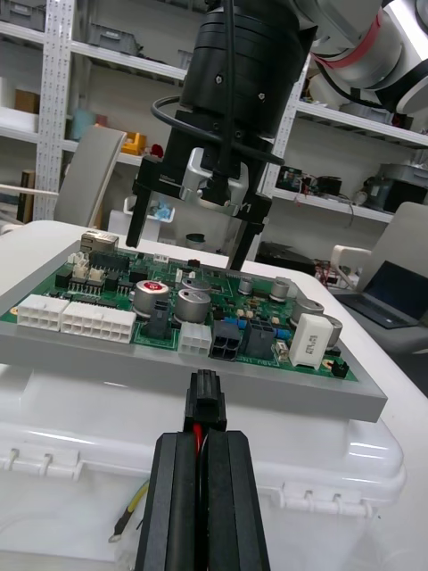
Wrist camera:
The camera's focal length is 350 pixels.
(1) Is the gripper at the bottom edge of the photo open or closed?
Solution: Closed on a connector
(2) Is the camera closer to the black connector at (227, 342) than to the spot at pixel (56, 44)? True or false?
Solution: true
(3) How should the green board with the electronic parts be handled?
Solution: Hold it by its edges and avoid pressing on or touching its components.
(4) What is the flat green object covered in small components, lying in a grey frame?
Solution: It is a printed circuit board.
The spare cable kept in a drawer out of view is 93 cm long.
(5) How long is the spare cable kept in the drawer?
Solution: 93 cm
